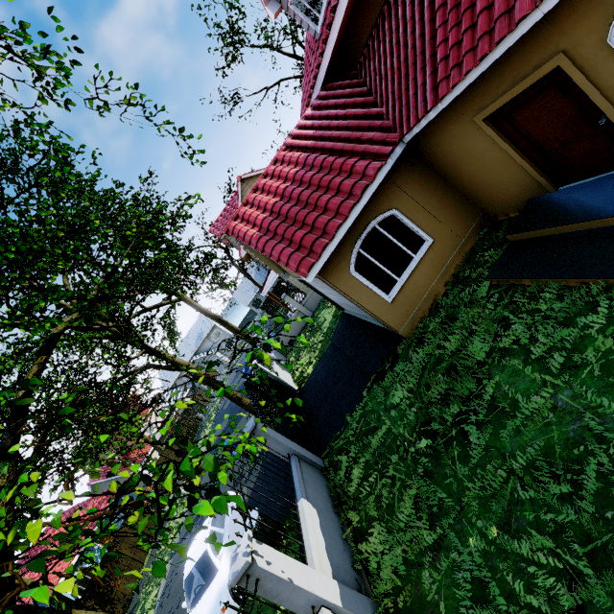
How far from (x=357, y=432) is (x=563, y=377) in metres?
4.59

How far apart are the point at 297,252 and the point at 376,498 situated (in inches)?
219

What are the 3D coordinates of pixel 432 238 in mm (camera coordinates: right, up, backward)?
(3275, 1794, -8031)

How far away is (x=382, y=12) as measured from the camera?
24.0 ft

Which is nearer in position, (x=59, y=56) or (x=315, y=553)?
(x=315, y=553)

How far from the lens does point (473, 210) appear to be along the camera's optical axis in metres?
8.13

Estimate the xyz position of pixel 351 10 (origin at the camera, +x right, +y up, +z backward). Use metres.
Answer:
(1.11, 7.41, -7.66)

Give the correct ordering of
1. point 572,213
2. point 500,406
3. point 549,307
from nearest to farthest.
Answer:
point 500,406 < point 549,307 < point 572,213

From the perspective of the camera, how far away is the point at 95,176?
8961 mm

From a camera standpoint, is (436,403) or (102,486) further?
(102,486)

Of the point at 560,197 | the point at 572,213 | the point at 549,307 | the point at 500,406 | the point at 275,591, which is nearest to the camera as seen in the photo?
the point at 275,591

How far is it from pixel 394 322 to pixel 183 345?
57840 millimetres

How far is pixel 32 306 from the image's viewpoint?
5141 millimetres

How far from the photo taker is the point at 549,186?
6094 mm

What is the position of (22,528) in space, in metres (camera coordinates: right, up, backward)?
(-1.77, -1.37, -1.91)

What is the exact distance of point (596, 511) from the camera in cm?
333

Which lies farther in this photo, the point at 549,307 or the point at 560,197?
the point at 560,197

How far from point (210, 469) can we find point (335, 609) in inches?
171

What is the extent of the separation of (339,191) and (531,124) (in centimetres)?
388

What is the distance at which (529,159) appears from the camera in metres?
5.93

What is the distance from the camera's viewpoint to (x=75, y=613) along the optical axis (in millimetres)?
4520

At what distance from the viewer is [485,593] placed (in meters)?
3.51

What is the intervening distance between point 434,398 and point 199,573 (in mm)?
9209
